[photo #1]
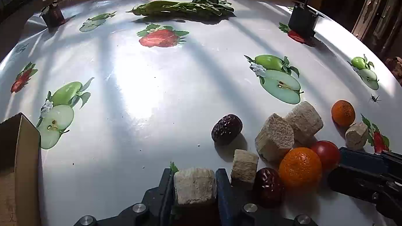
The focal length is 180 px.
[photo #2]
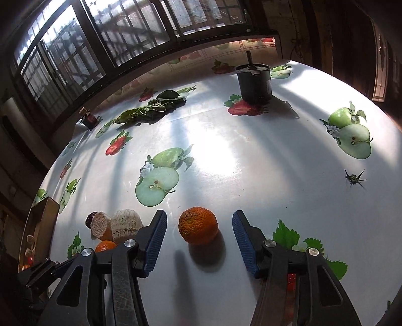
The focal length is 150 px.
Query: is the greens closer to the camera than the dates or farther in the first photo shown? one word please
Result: farther
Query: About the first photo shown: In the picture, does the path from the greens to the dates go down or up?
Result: down
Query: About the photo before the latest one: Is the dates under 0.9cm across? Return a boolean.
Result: False
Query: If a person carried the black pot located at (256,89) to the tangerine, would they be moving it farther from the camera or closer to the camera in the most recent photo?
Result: closer
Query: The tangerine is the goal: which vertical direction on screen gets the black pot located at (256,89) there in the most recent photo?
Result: down
